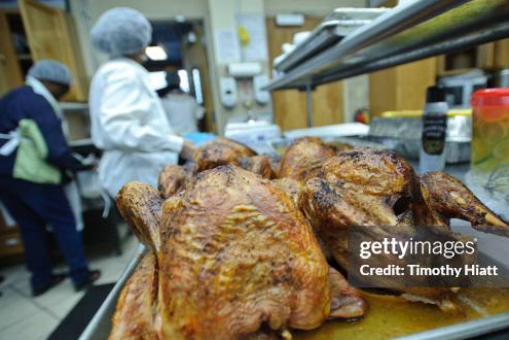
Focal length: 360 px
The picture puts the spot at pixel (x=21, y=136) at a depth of 7 ft.
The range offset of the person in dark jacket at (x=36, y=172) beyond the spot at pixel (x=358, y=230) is 5 ft.
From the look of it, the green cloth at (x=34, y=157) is 7 ft from the camera.
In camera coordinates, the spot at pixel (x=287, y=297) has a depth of 2 ft.
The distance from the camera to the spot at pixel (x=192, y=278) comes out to 2 ft.
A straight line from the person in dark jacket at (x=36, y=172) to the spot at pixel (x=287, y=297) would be 7 ft long.
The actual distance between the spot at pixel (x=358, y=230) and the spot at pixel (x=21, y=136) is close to 8 ft.
